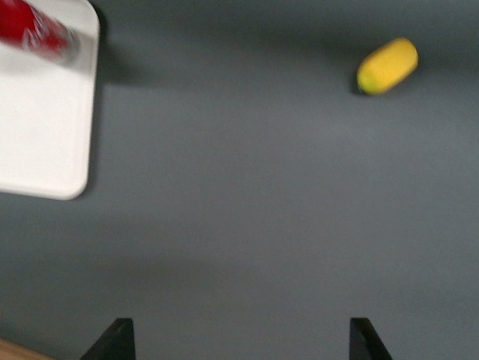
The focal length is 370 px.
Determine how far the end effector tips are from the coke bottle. About 0.384 m
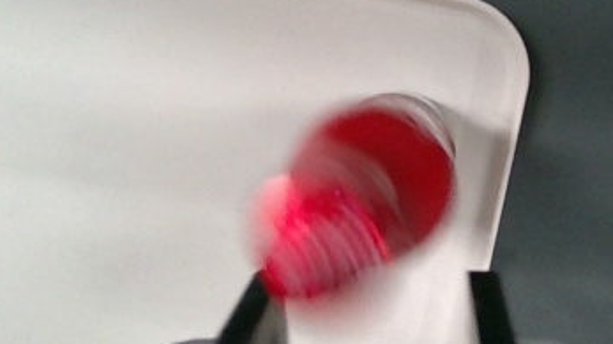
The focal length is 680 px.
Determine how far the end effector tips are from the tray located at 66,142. About 0.224 m
